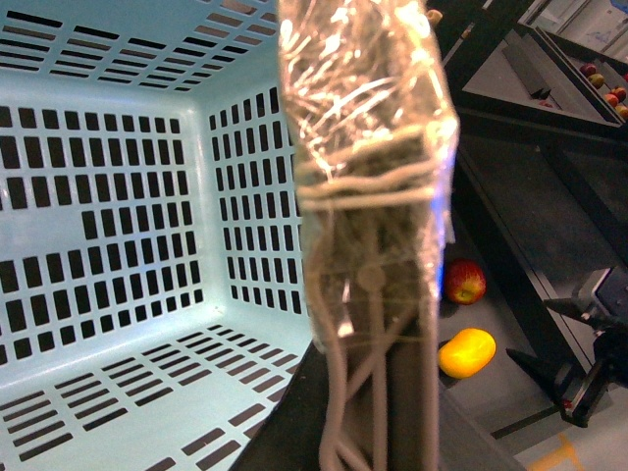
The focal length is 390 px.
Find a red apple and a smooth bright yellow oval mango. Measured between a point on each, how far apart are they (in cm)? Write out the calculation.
Red apple: pixel (465, 282), depth: about 73.4 cm
Smooth bright yellow oval mango: pixel (472, 348), depth: about 63.4 cm
Offset across the image: about 10.2 cm
Depth offset = 73.4 - 63.4 = 10.0 cm
Straight-line distance = sqrt(offset across the image^2 + depth offset^2) = sqrt(10.2^2 + 10.0^2) = 14.3 cm
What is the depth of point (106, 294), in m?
0.31
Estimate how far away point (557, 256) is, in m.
0.94
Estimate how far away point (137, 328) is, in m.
0.32
